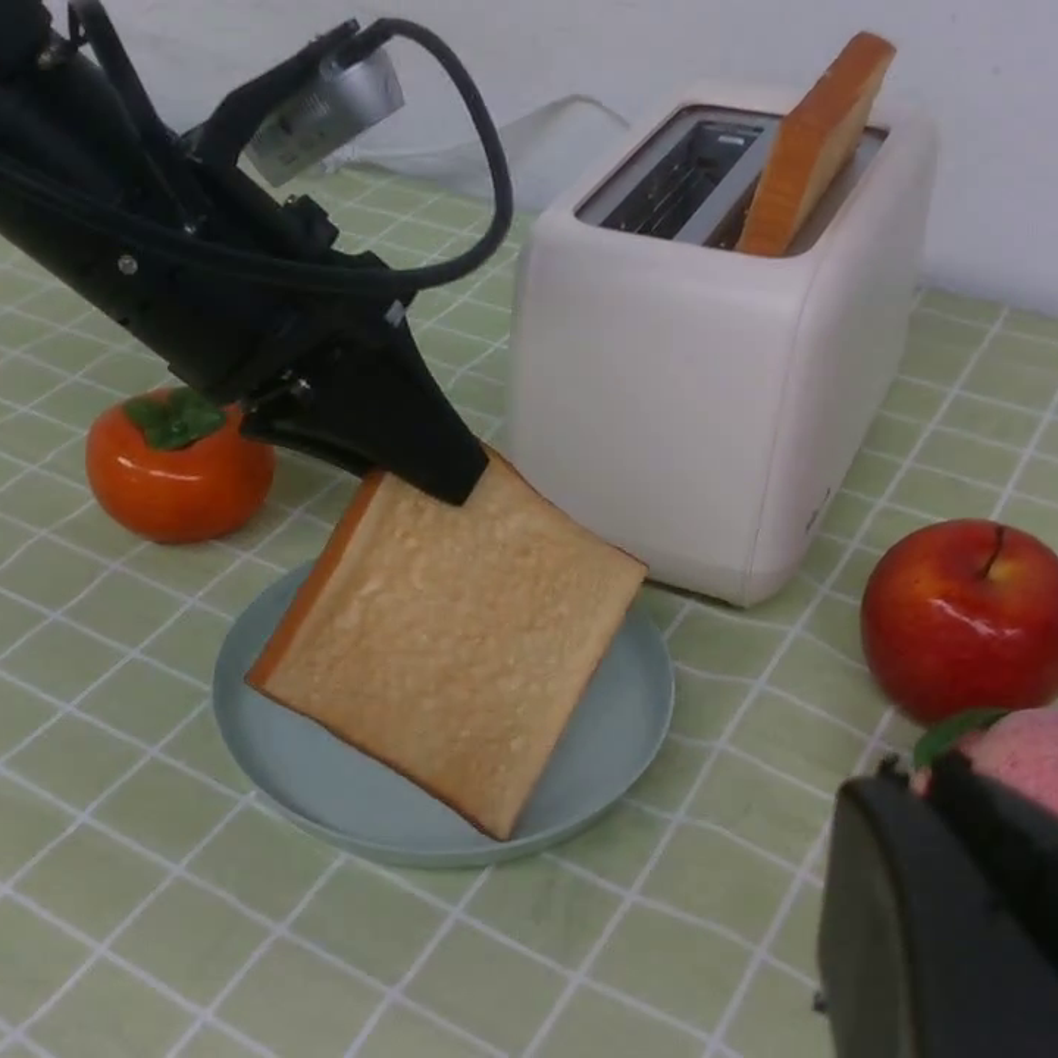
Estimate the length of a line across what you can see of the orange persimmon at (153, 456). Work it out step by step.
Real size: about 8.9 cm
Opposite edges: (90, 428), (260, 505)
Size in the image = sqrt((260 - 90)^2 + (505 - 428)^2) = 187 px
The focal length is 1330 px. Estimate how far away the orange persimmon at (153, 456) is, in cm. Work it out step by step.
Distance = focal length * real size / size in the image = 1330 * 8.9 / 187 = 63.3 cm
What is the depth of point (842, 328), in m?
0.517
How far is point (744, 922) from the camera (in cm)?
47.1
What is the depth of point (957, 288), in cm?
83.2
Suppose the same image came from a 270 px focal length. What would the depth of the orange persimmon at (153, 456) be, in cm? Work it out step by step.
Distance = focal length * real size / size in the image = 270 * 8.9 / 187 = 12.9 cm
